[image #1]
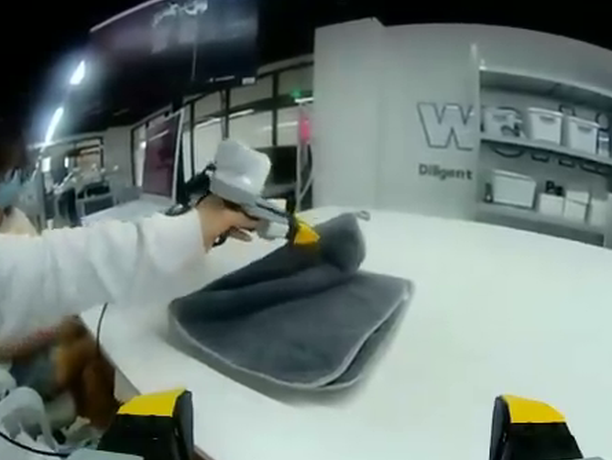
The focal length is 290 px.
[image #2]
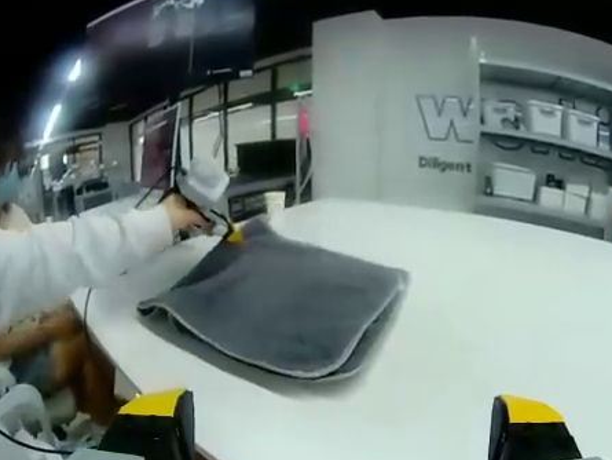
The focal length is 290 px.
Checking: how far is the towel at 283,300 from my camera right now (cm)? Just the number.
40.3
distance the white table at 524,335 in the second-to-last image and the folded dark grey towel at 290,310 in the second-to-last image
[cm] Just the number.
34.8
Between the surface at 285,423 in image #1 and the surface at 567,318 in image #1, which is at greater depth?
surface at 567,318 in image #1
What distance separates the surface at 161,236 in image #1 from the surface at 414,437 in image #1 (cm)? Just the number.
33.4
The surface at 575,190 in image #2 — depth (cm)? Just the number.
161.5
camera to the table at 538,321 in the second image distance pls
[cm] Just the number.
31.4
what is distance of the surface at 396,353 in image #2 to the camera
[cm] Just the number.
29.8
